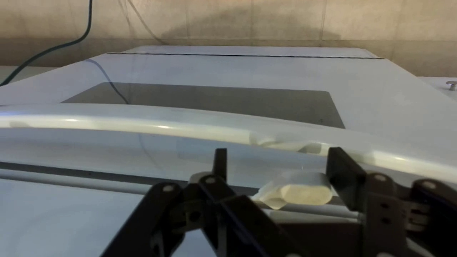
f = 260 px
Tell me the distance from the camera to the white knob.

16.1 cm

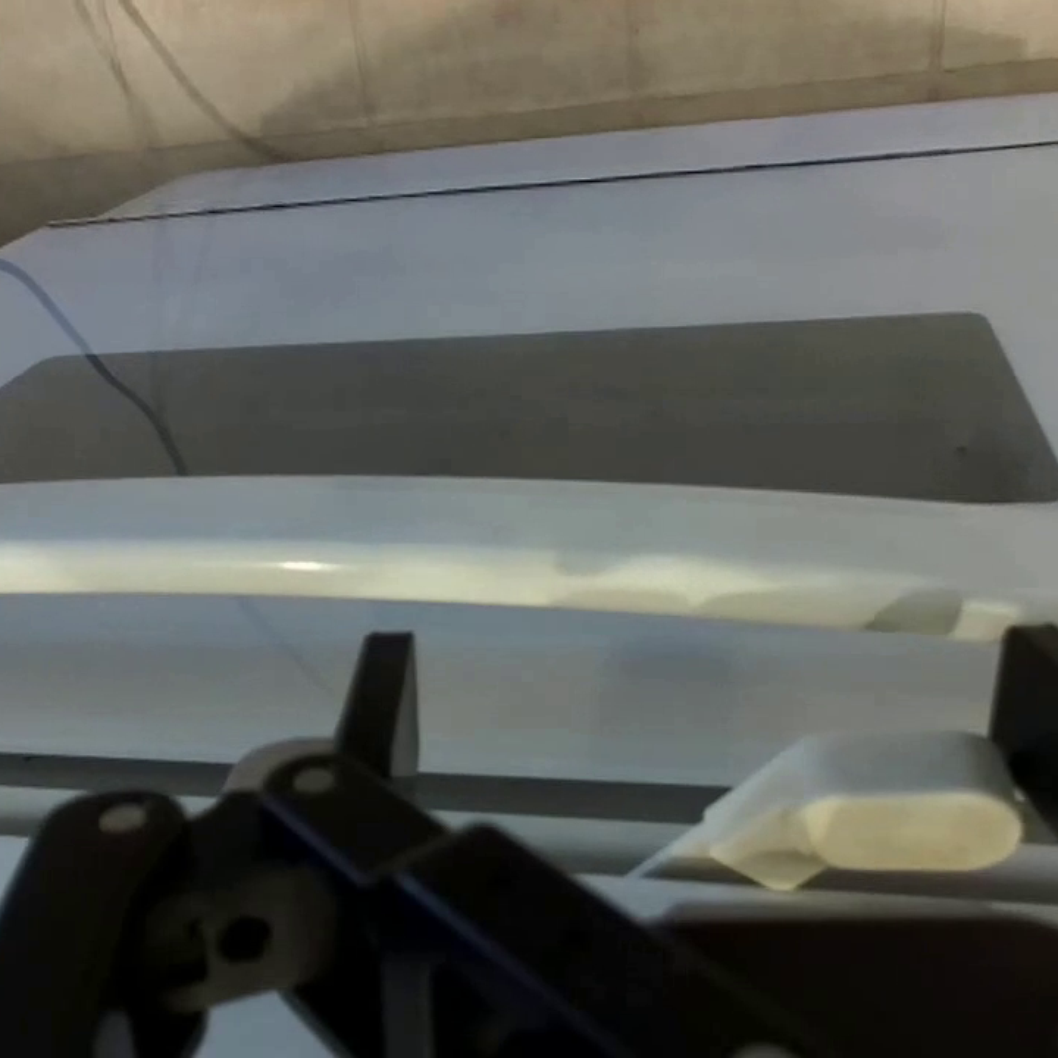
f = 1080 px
Tell me the distance from the camera to the curved oven door handle.

20.4 cm

